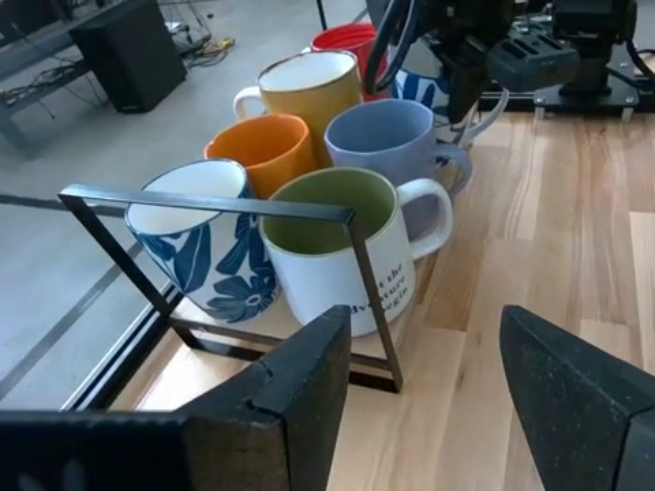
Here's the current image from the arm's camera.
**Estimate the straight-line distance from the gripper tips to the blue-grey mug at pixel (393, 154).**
Roughly 23.5 centimeters.

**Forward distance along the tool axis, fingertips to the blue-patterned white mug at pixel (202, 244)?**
Roughly 16.9 centimeters.

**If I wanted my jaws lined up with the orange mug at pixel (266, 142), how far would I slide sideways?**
12.2 centimeters left.

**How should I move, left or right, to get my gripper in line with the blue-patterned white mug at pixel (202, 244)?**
Left.

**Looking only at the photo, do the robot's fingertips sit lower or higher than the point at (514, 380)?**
Higher.

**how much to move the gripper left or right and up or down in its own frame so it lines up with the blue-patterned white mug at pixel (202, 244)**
13.2 centimeters left / 3.8 centimeters down.

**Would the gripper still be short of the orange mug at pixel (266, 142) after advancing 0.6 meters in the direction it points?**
No.

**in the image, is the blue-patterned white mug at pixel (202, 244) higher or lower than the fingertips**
Higher.

